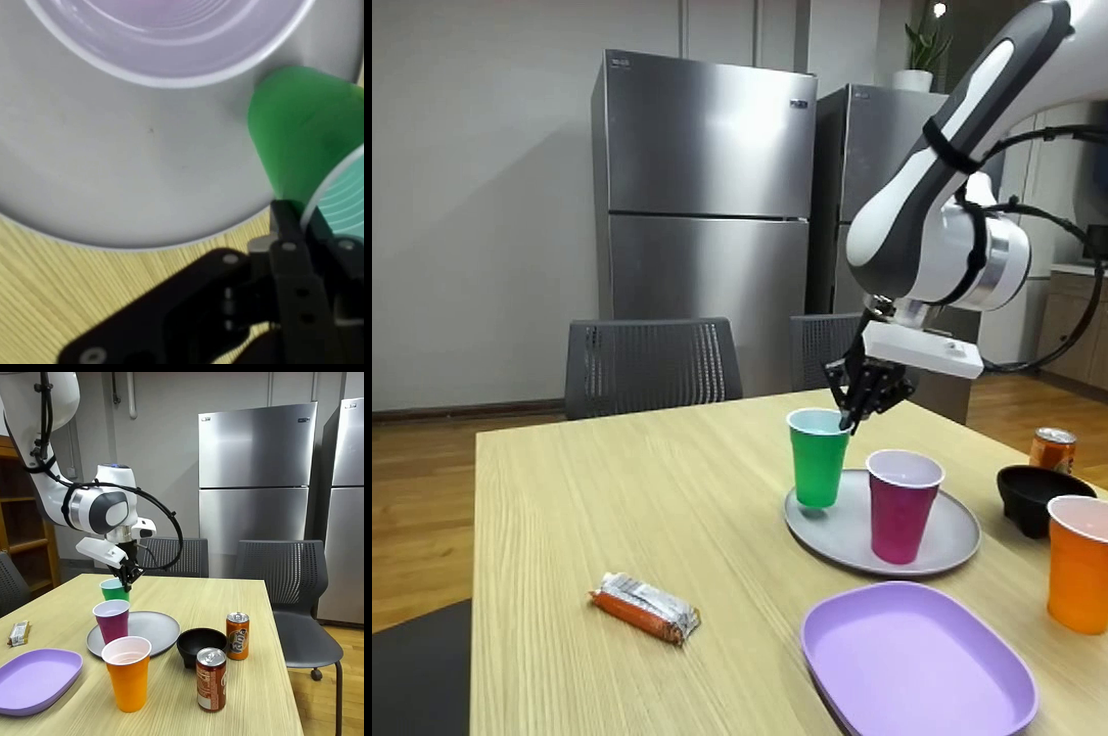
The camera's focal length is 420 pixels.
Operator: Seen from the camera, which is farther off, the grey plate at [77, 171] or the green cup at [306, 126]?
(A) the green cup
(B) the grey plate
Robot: (B) the grey plate
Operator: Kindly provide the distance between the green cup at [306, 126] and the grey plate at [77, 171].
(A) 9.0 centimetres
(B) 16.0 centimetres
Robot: (B) 16.0 centimetres
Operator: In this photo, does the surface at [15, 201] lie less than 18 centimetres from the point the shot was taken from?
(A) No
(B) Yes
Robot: (A) No
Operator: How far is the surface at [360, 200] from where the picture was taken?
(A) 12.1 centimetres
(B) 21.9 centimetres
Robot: (B) 21.9 centimetres
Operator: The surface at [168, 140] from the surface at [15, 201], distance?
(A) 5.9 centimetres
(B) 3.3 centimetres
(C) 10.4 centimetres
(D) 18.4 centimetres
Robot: (C) 10.4 centimetres
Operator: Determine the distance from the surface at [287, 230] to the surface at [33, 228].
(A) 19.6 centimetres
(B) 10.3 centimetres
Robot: (A) 19.6 centimetres
